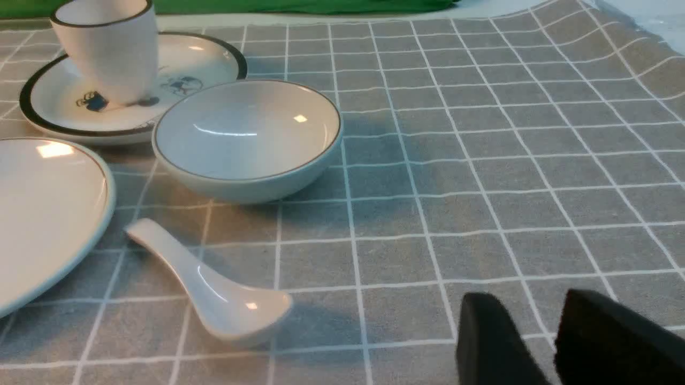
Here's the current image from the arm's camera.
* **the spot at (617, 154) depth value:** 37.0 cm
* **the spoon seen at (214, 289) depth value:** 27.1 cm
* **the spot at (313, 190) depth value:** 34.0 cm
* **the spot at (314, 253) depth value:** 29.6 cm
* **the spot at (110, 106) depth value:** 41.3 cm
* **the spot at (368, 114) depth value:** 41.3 cm
